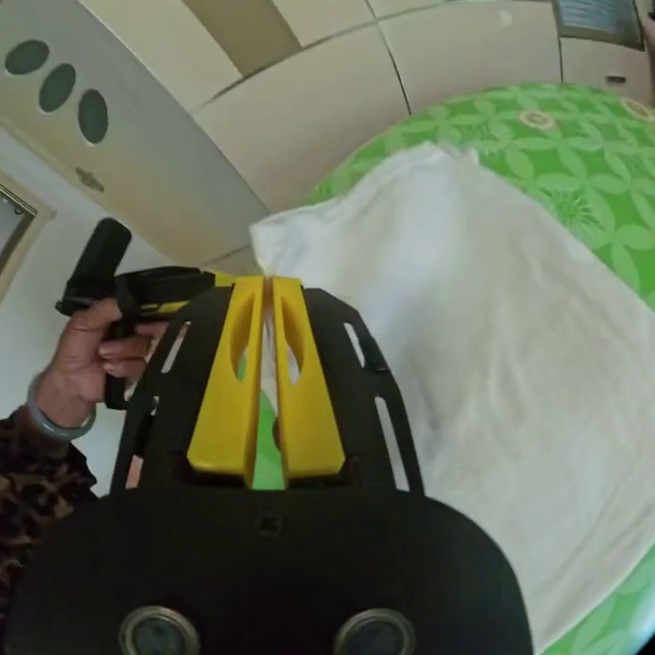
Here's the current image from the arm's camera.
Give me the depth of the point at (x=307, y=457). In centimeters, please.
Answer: 6.3
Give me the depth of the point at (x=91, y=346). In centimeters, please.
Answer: 17.8
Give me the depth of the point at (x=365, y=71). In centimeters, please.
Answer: 41.6
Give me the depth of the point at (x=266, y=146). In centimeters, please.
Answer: 55.9
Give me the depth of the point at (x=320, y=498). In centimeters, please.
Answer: 5.1
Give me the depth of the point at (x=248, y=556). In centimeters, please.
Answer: 3.9
